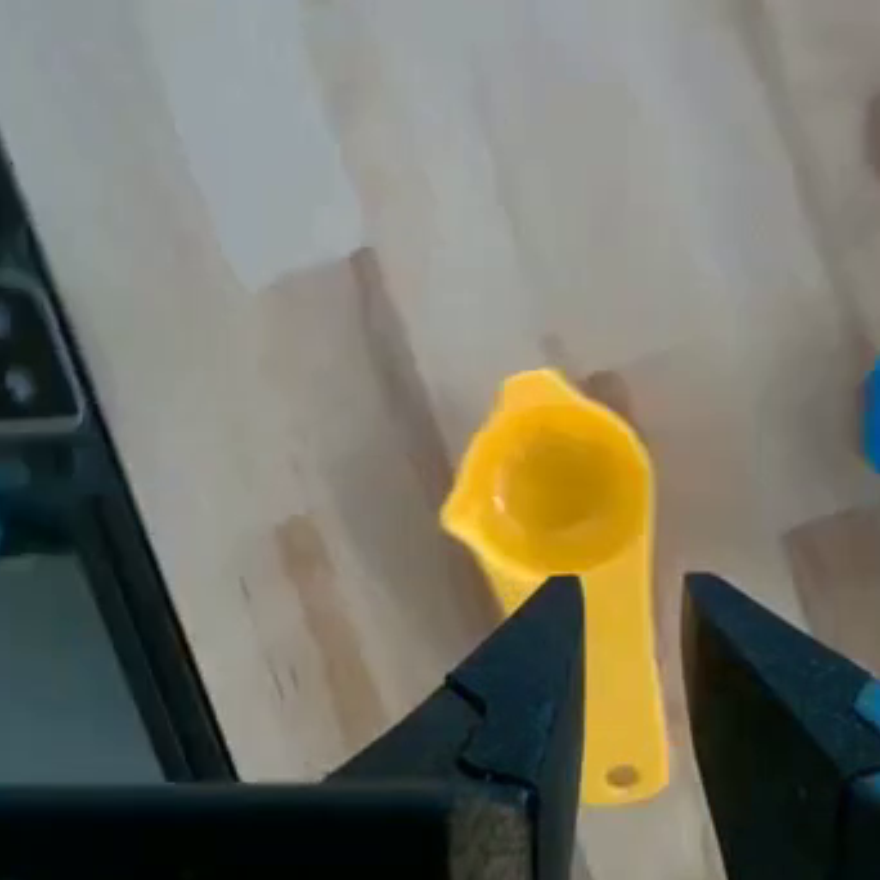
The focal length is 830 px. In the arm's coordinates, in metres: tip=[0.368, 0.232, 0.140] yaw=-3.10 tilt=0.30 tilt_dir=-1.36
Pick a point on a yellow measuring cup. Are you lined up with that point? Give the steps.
Yellow measuring cup: pixel (551, 495)
Spot straight below the gripper: (620, 501)
Error right in the image ≈ -0.020 m
Error up in the image ≈ 0.002 m
Image right, in the arm's axes = (cos(yaw), sin(yaw)) = (cos(-3.10), sin(-3.10)) = (-0.999, -0.042)
Image up, in the arm's axes = (-sin(yaw), cos(yaw)) = (0.042, -0.999)
Move = error right × image right + error up × image up = -0.020 × (-0.999, -0.042) + 0.002 × (0.042, -0.999) = (0.020, -0.001) m
Target = tip + move = (0.368, 0.232) + (0.020, -0.001) = (0.388, 0.231) m
Length of the move = √(0.020² + (-0.001)²) = 0.02002 m
Lined up (within 0.02 m)? 0.02002 ≥ 0.02, so no
